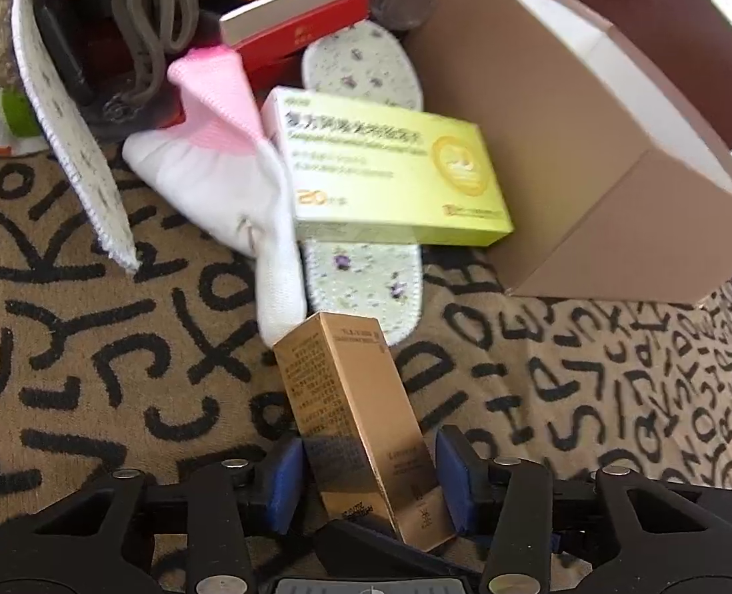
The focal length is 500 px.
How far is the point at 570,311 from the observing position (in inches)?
11.17

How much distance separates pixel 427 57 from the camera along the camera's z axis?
1.059 feet

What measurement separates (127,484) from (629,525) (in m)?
0.096

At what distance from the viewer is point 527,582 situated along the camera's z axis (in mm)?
59

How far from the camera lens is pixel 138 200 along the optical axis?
0.199 metres

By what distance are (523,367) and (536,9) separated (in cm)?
38.5

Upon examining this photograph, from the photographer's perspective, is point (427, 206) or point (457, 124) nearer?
point (427, 206)

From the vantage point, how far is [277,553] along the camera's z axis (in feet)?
0.455

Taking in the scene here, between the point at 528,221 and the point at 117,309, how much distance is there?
19.9cm

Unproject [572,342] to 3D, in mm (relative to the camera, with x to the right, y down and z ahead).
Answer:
(115, 25, 262)

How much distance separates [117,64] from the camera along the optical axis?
0.714 ft

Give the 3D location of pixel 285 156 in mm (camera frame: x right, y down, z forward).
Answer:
(-31, -55, 190)

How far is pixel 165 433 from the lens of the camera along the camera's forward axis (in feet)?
0.491

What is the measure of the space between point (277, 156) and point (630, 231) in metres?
0.182

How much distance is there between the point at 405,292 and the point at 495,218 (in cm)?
6.1

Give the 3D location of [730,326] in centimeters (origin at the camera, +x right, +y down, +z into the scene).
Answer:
(37.2, 2.5, 40.9)

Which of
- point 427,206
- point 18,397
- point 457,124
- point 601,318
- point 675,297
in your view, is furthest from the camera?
point 675,297

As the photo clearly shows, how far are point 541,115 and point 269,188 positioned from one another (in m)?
0.149

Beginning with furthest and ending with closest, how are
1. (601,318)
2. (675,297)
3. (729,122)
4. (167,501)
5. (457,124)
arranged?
(729,122)
(675,297)
(601,318)
(457,124)
(167,501)

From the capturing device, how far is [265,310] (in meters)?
0.173

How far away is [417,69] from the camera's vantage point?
335 millimetres

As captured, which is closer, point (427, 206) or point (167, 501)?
point (167, 501)

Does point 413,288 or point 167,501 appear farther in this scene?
point 413,288
